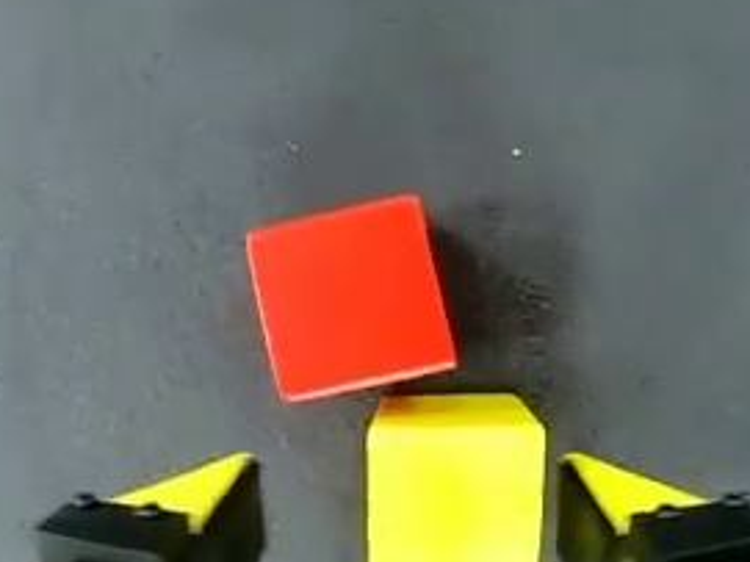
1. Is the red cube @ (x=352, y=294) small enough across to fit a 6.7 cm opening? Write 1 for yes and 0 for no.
1
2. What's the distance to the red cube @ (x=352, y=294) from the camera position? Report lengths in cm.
9 cm
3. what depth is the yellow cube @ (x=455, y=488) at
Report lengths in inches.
4 in
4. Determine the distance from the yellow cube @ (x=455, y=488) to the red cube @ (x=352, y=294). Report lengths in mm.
36 mm
